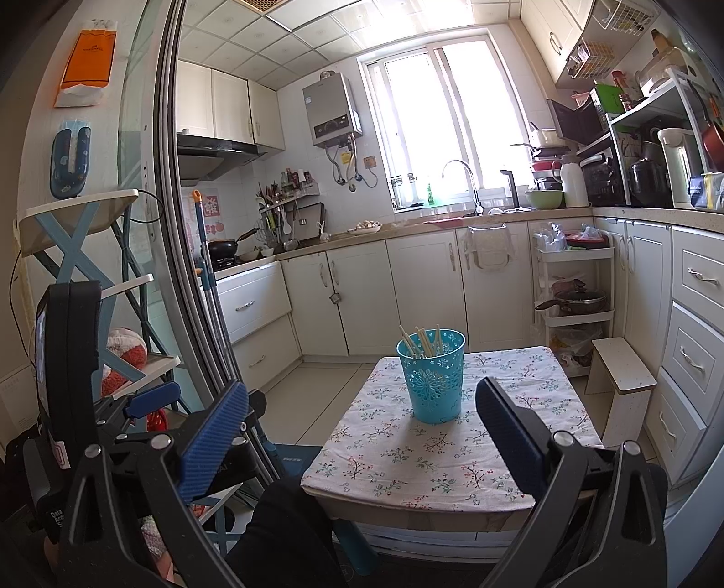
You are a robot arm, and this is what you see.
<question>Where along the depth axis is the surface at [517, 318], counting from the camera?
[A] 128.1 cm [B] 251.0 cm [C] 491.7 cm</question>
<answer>A</answer>
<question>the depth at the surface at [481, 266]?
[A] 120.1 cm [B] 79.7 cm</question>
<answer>A</answer>
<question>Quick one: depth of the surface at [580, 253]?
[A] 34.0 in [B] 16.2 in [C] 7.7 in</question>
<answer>A</answer>
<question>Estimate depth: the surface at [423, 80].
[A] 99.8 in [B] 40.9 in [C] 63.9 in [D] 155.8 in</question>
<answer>C</answer>
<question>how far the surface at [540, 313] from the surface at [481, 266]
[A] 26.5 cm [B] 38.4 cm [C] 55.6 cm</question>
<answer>B</answer>
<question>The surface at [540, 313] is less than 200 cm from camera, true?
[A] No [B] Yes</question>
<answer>B</answer>
